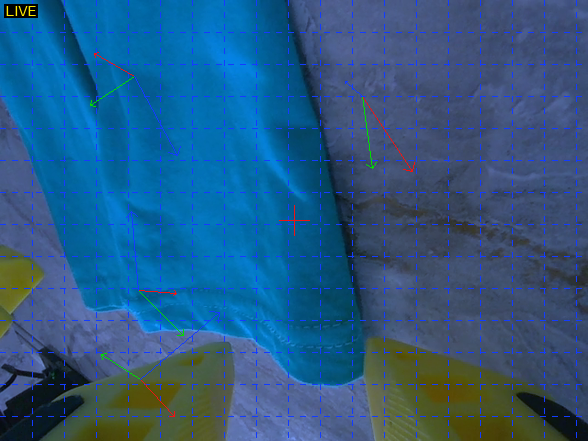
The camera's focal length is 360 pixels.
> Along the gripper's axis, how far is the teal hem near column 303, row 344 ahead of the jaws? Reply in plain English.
Looks like 1.1 centimeters.
